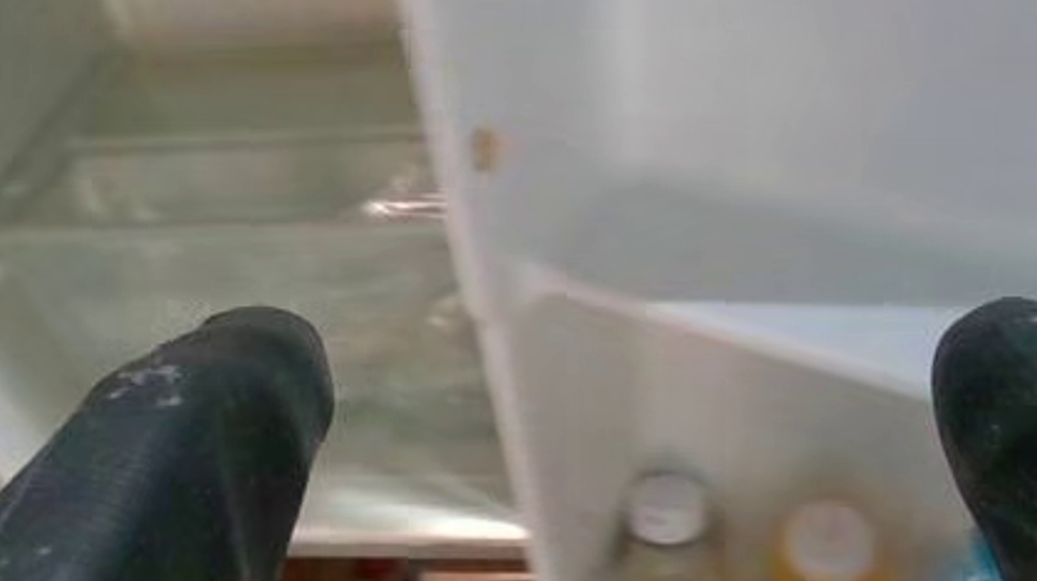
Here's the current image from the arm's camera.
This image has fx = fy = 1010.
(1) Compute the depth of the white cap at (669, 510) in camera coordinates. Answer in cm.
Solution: 51.2cm
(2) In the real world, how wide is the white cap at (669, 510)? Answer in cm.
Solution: 4.0cm
